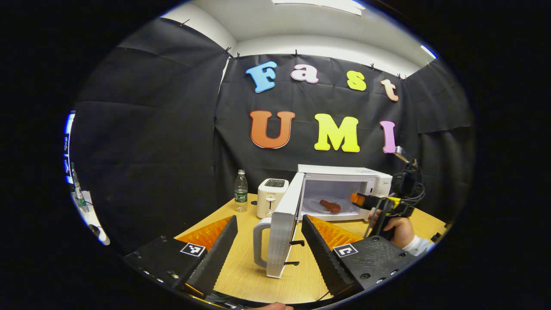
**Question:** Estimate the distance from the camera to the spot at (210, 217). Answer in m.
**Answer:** 0.463

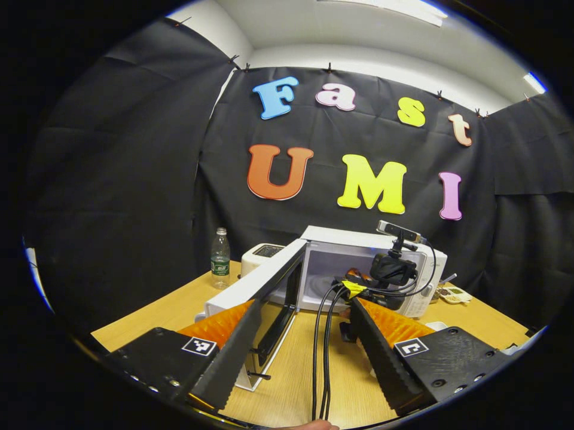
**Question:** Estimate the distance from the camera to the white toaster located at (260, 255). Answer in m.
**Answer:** 0.510

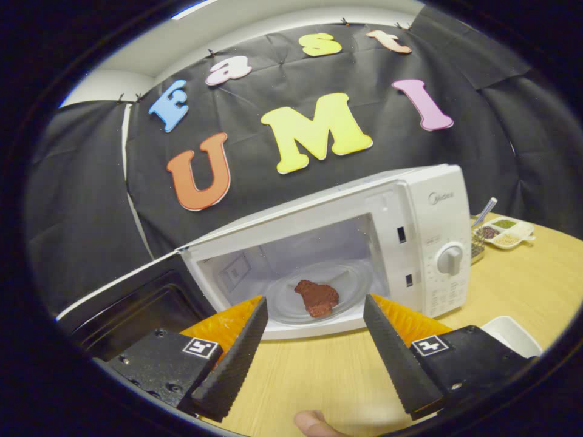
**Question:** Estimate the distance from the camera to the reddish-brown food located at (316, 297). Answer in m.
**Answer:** 0.358

